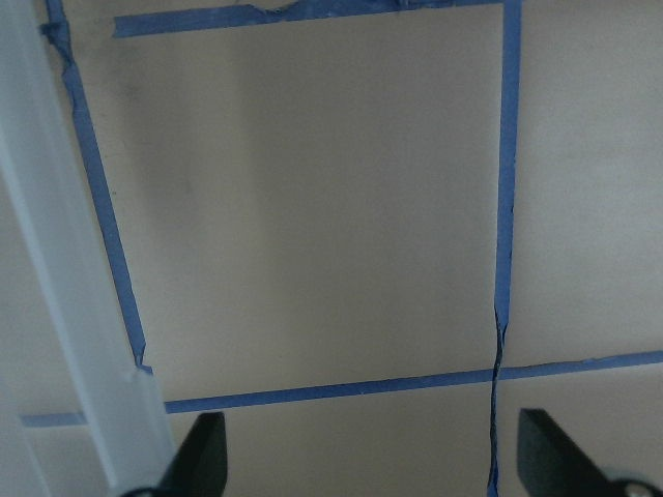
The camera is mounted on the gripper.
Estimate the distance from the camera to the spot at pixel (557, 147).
Roughly 28.1 centimetres.
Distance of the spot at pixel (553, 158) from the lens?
Around 28.4 centimetres.
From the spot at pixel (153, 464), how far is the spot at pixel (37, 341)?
12.1 centimetres or so.
